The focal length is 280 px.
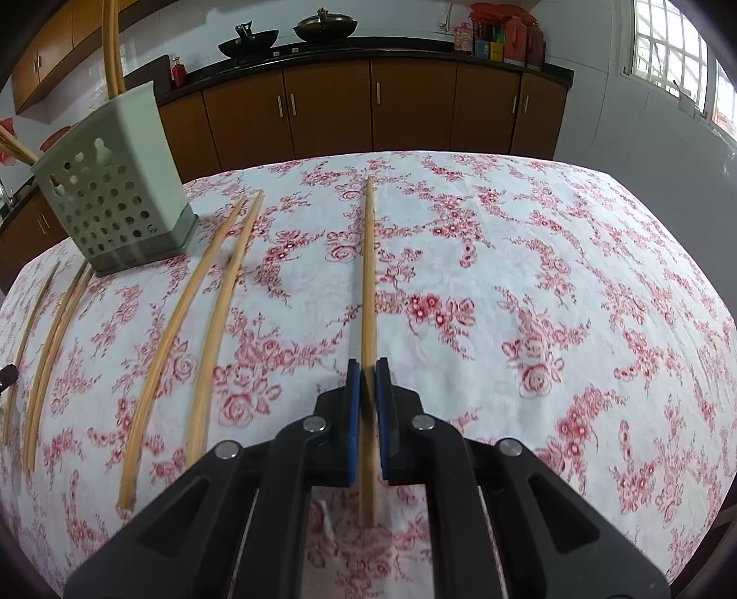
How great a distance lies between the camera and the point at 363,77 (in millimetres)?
945

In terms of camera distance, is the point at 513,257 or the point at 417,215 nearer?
the point at 513,257

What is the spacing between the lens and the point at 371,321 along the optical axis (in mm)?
147

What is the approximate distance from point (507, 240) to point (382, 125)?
3.999ft

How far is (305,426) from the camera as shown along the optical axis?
0.08 m

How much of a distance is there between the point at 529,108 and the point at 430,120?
59.6 cm

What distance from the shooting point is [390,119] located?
111.8 cm

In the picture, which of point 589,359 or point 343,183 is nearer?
point 589,359

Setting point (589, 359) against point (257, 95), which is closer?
point (589, 359)

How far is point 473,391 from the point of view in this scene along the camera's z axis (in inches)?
4.74

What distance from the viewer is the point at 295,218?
0.21m

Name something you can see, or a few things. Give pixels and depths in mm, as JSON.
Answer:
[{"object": "table", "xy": [553, 277], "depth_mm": 169}]

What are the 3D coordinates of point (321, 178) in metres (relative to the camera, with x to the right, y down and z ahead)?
(-0.045, -0.120, 0.258)

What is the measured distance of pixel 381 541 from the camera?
80mm

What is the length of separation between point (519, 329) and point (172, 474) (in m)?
0.20

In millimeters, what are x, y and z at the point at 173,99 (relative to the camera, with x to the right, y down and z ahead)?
(-864, -900, 791)

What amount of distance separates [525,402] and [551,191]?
264 mm

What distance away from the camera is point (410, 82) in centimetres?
98.3
